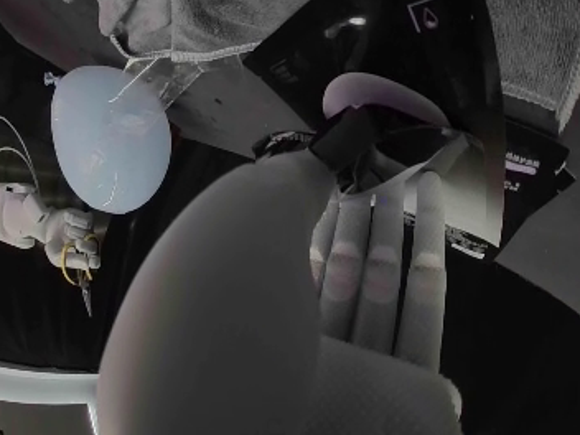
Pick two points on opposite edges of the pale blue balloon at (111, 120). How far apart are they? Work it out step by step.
True size ~ 16.6 cm
Edge pixels: (111, 68), (111, 211)
Apparent size = 211 - 68 = 143 px
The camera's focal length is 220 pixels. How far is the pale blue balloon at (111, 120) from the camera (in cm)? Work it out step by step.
Depth = focal length * true size / apparent size = 220 * 16.6 / 143 = 25.5 cm
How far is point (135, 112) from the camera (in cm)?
23.2
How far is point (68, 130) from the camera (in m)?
0.220
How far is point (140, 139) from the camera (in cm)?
26.5
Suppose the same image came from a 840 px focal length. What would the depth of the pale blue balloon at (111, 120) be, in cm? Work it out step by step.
Depth = focal length * true size / apparent size = 840 * 16.6 / 143 = 97.5 cm
